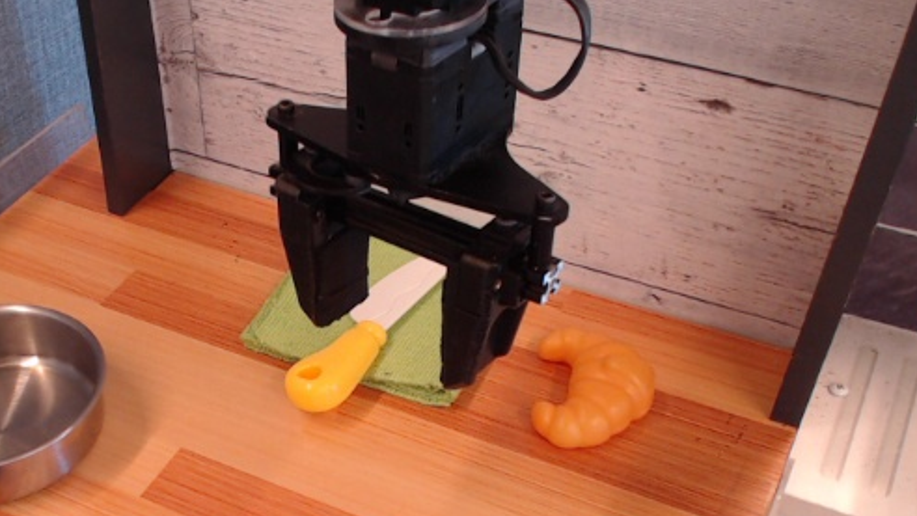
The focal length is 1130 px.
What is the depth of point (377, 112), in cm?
30.7
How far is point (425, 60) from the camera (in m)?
0.288
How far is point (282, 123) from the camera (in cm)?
34.1
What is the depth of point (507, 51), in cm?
31.6
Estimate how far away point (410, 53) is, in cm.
28.9
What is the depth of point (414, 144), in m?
0.305
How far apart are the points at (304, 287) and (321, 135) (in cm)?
5.2
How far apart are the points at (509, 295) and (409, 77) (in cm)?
6.8
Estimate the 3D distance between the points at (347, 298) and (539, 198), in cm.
9.2
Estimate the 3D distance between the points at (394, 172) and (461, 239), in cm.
2.7
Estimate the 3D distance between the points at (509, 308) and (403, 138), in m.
0.066
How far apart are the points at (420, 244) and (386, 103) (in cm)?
4.6
